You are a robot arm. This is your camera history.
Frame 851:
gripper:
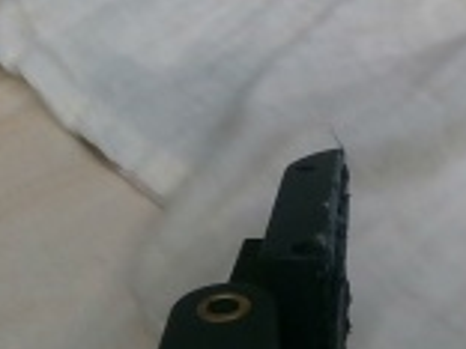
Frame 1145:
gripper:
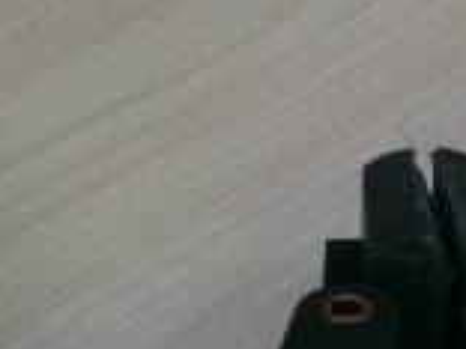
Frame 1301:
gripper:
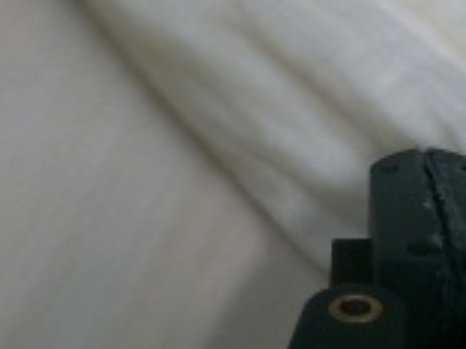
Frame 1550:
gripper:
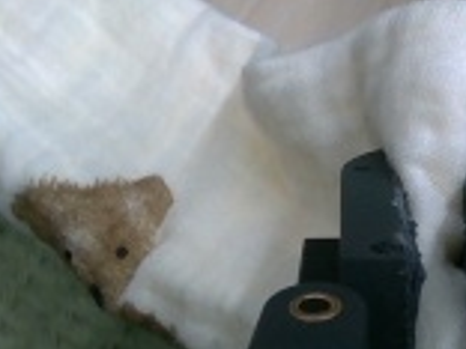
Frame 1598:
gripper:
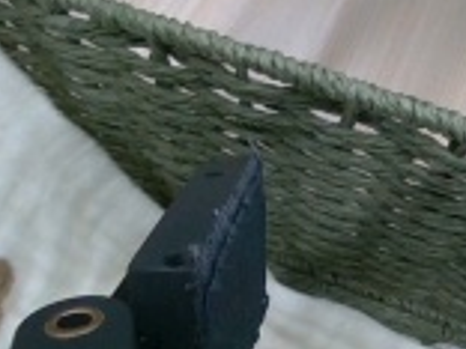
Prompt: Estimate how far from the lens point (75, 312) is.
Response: 7.4cm

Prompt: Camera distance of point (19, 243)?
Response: 19.9cm

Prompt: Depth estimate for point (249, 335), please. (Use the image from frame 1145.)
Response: 17.3cm

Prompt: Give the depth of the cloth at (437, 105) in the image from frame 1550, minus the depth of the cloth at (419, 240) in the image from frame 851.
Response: -6.1cm

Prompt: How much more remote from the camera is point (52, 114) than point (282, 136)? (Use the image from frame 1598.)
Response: 3.5cm

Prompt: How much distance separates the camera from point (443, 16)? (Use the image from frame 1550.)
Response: 11.1cm

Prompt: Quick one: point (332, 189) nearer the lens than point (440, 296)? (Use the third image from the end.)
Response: no

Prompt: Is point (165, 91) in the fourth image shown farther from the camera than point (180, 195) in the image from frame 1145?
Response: no

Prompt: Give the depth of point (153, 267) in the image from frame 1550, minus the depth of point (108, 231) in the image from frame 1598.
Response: -9.6cm

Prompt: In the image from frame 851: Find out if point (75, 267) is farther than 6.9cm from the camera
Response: yes

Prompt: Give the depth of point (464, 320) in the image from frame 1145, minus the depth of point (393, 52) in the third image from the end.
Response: -3.3cm

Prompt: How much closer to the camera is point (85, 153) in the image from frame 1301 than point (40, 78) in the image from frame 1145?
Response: 11.3cm

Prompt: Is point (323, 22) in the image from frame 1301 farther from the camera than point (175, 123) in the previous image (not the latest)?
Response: no

